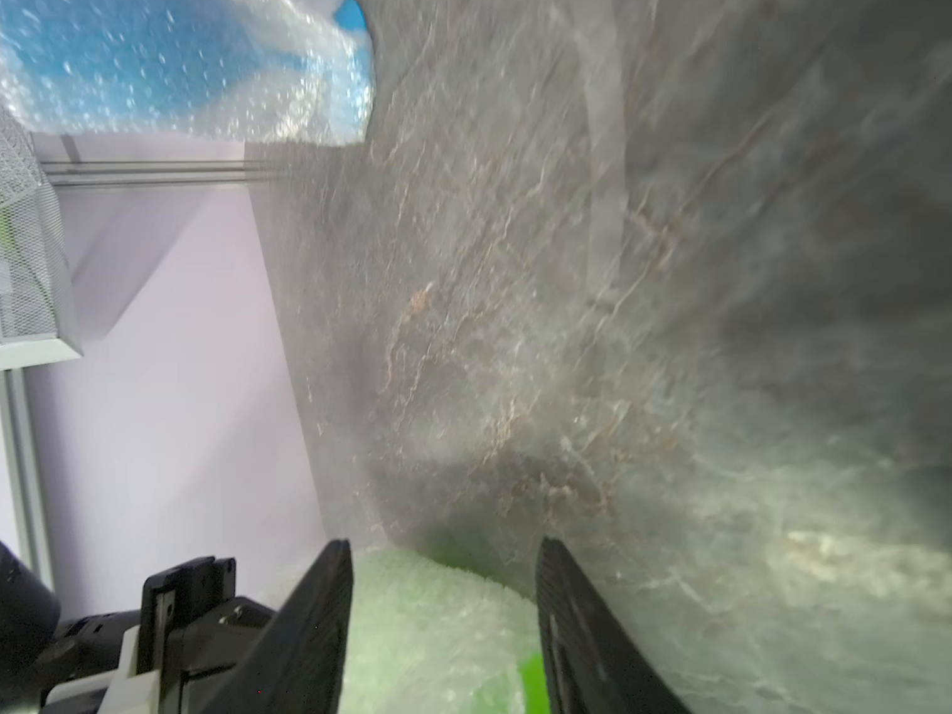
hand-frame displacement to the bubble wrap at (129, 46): left: 14.5 cm, up: 10.9 cm and forward: 16.4 cm
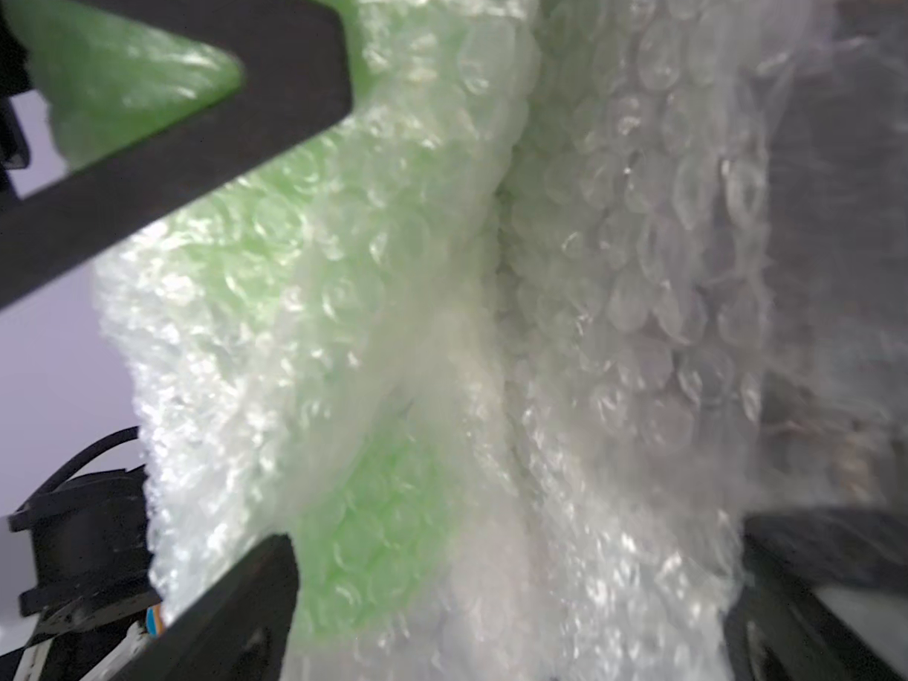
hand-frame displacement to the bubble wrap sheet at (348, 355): left: 3.1 cm, up: 3.2 cm and forward: 1.9 cm
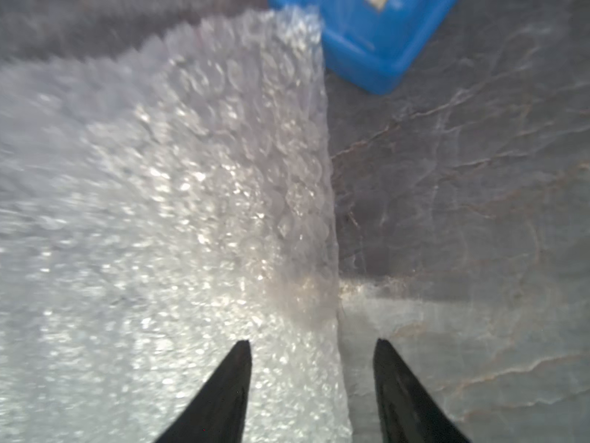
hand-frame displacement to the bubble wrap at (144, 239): left: 8.1 cm, up: 2.5 cm and forward: 4.0 cm
